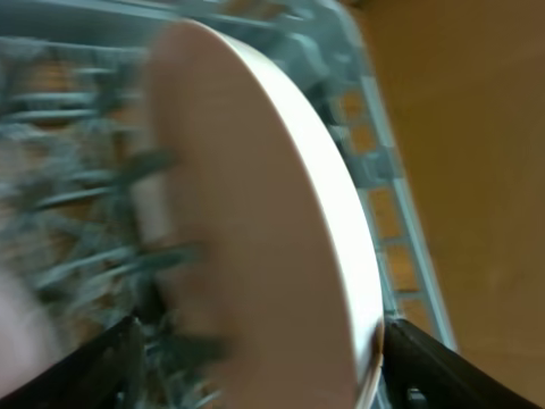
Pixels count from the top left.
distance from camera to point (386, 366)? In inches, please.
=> Around 3.7 inches
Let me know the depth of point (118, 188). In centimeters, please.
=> Around 23.0 centimeters
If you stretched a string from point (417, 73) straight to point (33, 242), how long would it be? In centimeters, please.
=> Around 50.7 centimeters
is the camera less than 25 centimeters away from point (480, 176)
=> No
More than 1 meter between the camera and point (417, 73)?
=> No
